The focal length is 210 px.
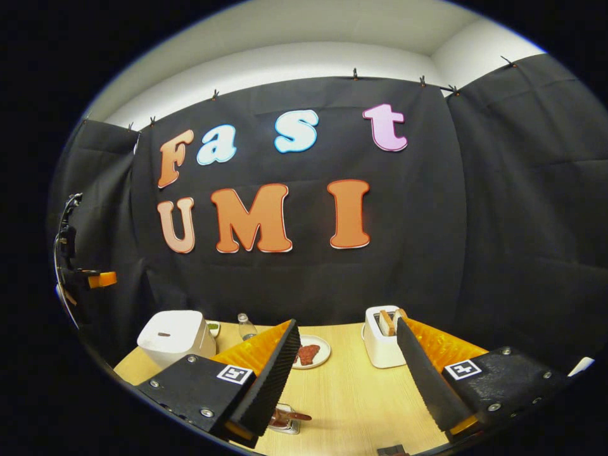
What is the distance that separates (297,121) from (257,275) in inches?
31.05

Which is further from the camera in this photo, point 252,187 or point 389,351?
point 252,187

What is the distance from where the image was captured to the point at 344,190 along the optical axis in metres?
0.79

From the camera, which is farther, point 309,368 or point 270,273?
point 270,273

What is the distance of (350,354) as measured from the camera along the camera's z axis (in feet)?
1.80

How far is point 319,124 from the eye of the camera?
0.78 m

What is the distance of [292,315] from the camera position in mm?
868

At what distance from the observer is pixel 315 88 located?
772 mm

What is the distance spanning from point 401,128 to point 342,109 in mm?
287

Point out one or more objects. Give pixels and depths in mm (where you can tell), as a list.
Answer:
- cooker (173, 335)
- wire chopstick holder (279, 425)
- white toaster (384, 338): 419 mm
- table (342, 399)
- small bottle (246, 326): 550 mm

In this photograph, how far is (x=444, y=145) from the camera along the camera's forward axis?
0.70 meters

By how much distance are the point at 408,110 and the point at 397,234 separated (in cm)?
69.3

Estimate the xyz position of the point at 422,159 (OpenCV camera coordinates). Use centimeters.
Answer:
(50.1, -35.2, 73.0)

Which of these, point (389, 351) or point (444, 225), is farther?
point (444, 225)

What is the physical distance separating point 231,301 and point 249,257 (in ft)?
0.97

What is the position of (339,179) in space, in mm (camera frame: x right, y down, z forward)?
(139, -223, 788)

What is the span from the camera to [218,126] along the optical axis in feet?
2.78

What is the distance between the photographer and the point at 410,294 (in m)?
0.78
